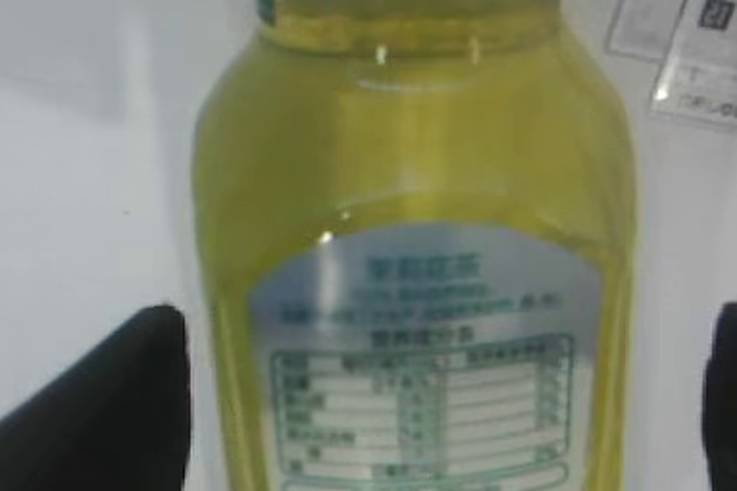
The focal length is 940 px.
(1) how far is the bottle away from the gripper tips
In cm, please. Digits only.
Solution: 2.8
